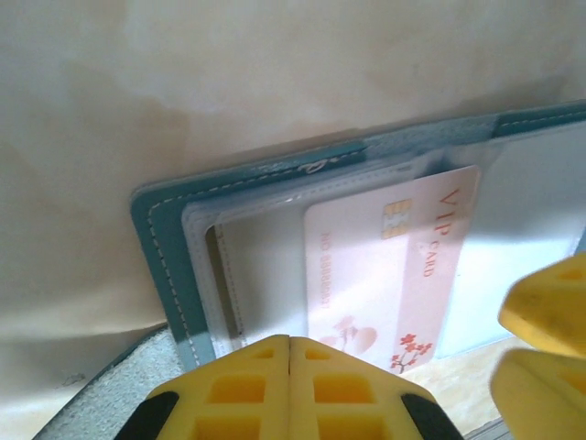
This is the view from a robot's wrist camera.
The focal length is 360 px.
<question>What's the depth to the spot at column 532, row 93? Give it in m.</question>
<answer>0.110 m</answer>
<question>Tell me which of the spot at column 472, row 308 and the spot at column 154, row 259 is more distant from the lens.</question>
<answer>The spot at column 472, row 308</answer>
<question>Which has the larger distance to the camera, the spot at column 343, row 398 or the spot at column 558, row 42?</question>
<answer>The spot at column 558, row 42</answer>
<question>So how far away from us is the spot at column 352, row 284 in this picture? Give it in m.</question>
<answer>0.104 m</answer>
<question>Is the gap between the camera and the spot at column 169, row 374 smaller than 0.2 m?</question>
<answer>Yes</answer>
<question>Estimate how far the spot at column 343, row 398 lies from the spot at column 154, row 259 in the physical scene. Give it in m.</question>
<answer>0.052 m</answer>
